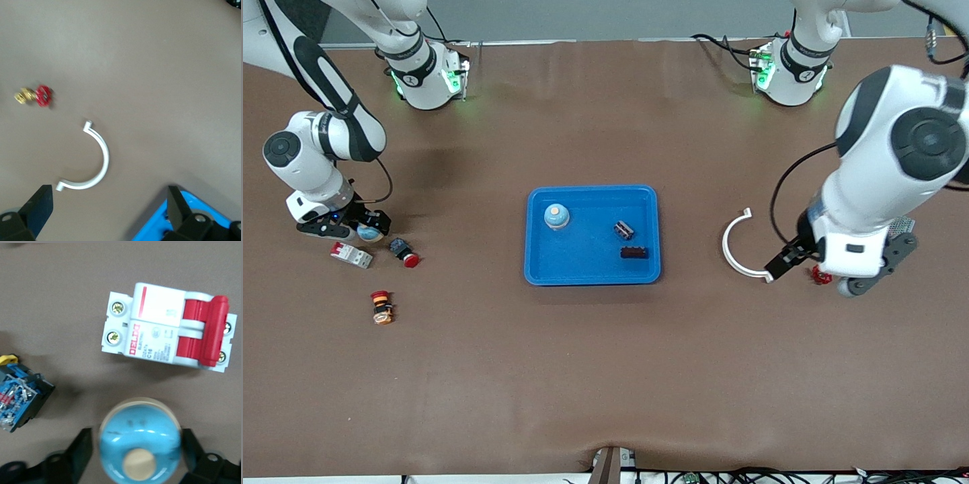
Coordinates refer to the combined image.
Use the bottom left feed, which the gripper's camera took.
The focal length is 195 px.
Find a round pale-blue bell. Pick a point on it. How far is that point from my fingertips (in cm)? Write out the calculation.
Where the fingertips would meet: pixel (136, 435), depth: about 16.4 cm
Round pale-blue bell: pixel (139, 440), depth: about 12.1 cm
Ahead = object depth - fingertip depth = 12.1 - 16.4 = -4.3 cm
Right of the fingertips: about 0.5 cm
Down from the fingertips: about -1.2 cm
Distance = sqrt(ahead^2 + right^2 + down^2) = sqrt((-4.3)^2 + 0.5^2 + (-1.2)^2) = 4.5 cm
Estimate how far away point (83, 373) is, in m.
0.154
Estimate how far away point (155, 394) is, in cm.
15.7
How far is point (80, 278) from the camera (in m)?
0.152
